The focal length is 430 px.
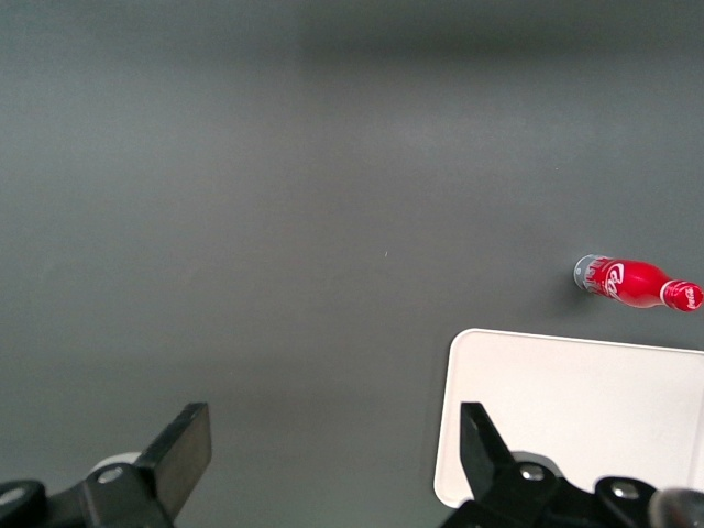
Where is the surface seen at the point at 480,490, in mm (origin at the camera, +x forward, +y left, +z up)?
(109, -32, -59)

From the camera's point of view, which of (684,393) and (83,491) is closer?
(83,491)

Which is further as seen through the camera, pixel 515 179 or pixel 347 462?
pixel 347 462

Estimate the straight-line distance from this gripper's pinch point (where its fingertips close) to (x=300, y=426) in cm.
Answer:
48.6

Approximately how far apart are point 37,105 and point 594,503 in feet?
2.365

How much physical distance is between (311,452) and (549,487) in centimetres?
57.1

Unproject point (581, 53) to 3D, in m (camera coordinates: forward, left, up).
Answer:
(0.537, -0.287, 0.271)

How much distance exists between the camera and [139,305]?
1.934 ft

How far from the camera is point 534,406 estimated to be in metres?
0.585

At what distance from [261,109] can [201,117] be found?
3.15 inches

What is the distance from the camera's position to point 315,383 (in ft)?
1.951

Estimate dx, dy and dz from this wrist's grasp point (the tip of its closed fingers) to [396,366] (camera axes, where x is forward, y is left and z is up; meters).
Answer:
(0.434, -0.065, -0.089)

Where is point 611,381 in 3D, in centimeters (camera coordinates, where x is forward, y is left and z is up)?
(57.9, -35.0, -16.1)

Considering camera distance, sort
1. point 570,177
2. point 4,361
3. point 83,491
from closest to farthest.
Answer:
point 83,491, point 570,177, point 4,361

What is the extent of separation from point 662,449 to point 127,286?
2.562 feet

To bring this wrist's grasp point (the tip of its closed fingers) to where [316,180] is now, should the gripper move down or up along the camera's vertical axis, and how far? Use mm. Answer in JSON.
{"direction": "up", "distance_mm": 165}

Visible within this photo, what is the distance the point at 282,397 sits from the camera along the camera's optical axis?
1.962ft

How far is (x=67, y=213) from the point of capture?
577 millimetres

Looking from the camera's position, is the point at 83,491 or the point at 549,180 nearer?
the point at 83,491

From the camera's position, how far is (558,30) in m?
0.535

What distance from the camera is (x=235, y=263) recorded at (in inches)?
22.81

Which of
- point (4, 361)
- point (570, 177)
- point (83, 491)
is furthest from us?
point (4, 361)

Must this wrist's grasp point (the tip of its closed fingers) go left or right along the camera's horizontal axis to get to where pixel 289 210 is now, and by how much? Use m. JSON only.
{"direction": "left", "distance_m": 0.080}

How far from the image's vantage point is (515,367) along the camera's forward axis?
0.581m

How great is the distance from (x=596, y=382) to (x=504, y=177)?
12.20 inches

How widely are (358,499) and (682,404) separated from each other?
0.473m

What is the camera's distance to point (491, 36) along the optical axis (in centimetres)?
53.8
